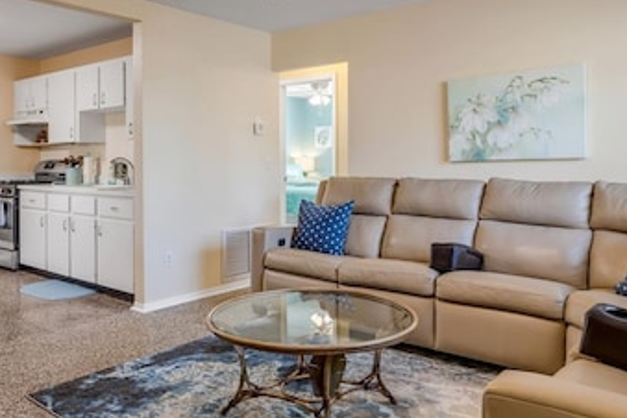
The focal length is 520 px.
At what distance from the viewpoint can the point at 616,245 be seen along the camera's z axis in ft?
10.1

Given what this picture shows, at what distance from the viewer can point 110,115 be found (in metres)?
5.53

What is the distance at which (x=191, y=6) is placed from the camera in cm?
415

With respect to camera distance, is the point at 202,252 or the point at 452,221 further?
the point at 202,252

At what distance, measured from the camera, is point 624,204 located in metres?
3.12

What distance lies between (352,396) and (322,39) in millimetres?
3337

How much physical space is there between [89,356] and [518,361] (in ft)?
8.23

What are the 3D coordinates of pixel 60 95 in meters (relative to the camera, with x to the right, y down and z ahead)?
(-2.83, -1.28, 5.52)

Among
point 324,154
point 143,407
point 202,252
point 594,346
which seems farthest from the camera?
point 324,154

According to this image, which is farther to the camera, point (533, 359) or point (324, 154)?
point (324, 154)

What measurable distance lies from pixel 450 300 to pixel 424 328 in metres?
0.25

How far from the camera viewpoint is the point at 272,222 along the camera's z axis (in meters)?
5.37

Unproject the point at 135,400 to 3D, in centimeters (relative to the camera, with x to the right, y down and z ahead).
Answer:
(-88, 93, 260)

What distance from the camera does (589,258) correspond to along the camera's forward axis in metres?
3.18

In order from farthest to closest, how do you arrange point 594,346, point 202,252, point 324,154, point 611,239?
point 324,154, point 202,252, point 611,239, point 594,346

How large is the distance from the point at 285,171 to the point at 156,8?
2.11m

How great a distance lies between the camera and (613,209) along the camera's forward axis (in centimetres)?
315

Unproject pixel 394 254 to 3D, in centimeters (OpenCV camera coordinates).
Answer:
(59, 32, 388)

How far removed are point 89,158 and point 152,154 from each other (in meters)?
1.97

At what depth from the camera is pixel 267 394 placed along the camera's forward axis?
2412 mm

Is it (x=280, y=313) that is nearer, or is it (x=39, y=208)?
(x=280, y=313)

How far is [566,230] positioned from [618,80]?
3.52ft

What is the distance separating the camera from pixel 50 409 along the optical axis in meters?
2.49
